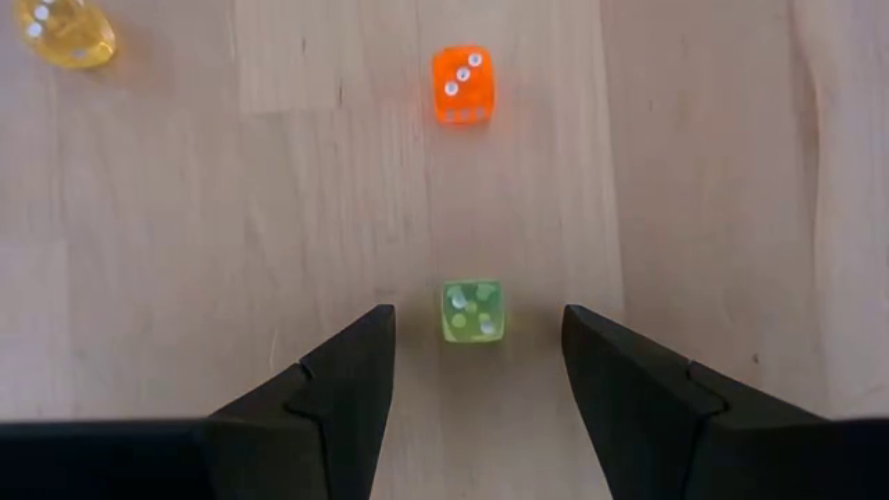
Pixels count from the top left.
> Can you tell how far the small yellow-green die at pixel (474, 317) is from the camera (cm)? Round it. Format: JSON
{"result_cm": 11}
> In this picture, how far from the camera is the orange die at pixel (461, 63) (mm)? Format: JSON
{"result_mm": 101}
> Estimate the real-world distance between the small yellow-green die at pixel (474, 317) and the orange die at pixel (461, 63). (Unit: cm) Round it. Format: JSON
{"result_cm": 6}
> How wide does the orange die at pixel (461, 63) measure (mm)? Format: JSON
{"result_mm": 14}
